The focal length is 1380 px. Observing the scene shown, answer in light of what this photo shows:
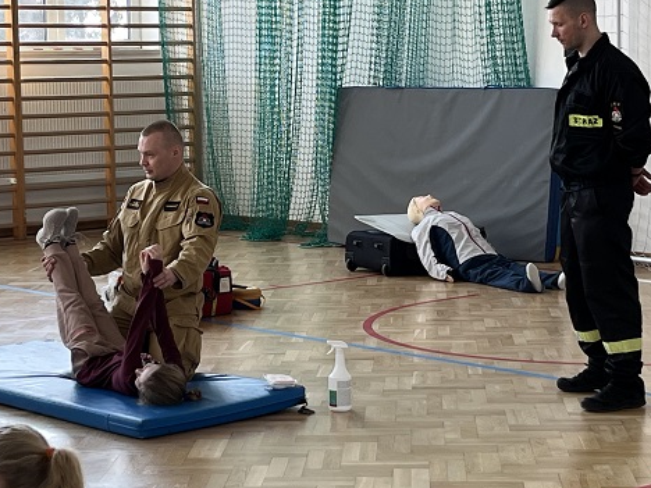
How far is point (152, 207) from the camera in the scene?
5818mm

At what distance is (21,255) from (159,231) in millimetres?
5528

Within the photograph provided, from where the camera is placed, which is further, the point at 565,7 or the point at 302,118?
the point at 302,118

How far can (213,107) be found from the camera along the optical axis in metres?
12.5

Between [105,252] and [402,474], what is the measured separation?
198cm

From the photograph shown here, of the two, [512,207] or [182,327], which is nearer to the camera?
[182,327]

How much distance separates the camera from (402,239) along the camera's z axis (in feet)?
31.8

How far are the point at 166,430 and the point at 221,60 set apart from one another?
7.70 metres

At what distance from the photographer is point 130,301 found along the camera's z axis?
19.4ft

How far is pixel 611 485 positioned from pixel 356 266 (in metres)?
5.55

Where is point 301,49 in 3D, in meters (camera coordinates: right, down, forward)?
(-0.21, -1.66, 11.75)

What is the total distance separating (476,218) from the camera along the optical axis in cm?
1050

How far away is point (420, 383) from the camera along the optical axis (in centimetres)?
614

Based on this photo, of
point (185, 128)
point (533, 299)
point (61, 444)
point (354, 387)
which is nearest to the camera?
point (61, 444)

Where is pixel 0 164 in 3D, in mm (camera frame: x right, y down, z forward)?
(-2835, -692, 12054)

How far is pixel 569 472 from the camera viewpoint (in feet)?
15.3

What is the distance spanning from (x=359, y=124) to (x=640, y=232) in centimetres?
252

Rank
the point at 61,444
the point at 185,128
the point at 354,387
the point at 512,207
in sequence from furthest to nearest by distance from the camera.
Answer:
the point at 185,128 > the point at 512,207 > the point at 354,387 > the point at 61,444

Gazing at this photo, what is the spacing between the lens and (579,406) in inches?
222

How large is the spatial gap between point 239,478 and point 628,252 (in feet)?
6.31

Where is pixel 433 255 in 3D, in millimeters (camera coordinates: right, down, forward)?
(743, 77, 9506)

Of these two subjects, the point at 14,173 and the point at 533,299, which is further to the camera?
the point at 14,173

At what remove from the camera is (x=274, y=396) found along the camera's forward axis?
18.0 feet
